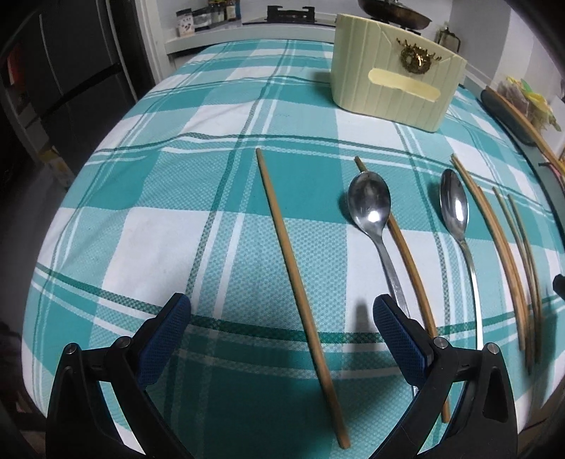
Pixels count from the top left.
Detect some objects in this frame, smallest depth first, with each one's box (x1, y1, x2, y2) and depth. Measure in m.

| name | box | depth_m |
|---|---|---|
| wooden chopstick | [256, 148, 351, 449] | 0.102 |
| silver metal spoon | [347, 171, 410, 318] | 0.139 |
| silver metal spoon | [440, 169, 483, 350] | 0.141 |

